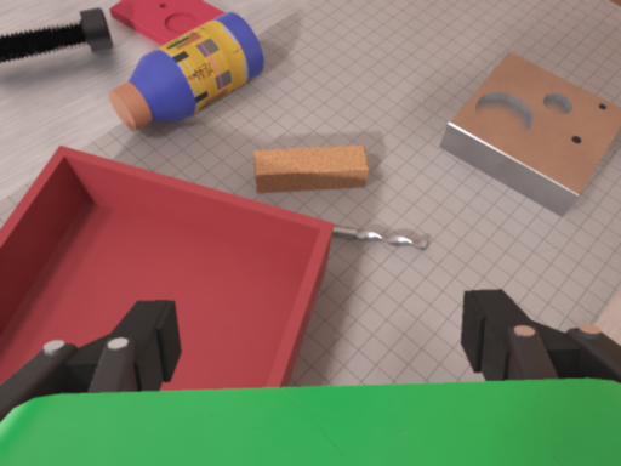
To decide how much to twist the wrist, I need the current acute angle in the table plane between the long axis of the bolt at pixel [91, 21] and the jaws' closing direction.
21°
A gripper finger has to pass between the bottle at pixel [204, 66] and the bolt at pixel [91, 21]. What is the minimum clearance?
0.05 metres
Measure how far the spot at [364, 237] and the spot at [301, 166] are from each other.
0.06 metres
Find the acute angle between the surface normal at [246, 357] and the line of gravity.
0°
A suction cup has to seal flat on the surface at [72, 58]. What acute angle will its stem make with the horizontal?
90°
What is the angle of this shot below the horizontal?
58°
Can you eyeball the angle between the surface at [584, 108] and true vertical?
90°
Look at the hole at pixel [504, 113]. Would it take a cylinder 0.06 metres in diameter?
nope
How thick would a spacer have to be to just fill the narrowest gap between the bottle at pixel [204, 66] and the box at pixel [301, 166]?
0.05 metres
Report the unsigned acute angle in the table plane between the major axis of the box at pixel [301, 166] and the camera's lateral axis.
7°
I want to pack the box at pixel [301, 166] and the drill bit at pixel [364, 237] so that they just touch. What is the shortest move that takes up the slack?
0.03 metres
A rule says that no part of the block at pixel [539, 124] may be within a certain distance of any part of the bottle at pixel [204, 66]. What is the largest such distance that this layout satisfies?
0.14 metres
